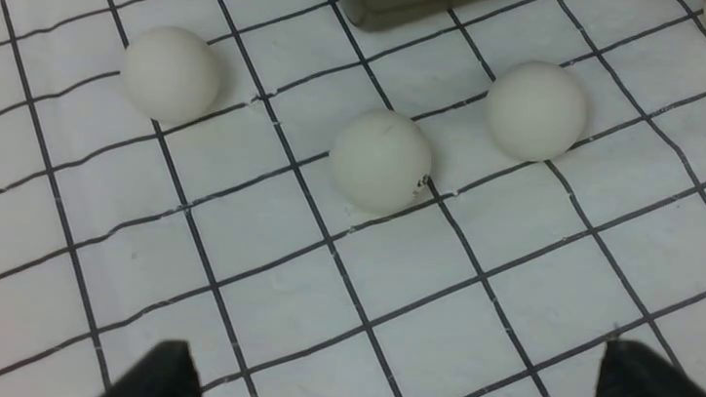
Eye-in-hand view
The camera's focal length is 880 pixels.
Operator: how wide the ball seen at column 535, row 97 is? A rough figure will do. Use a full sentence.
Robot: Measured across, the ball seen at column 535, row 97 comes to 4cm.
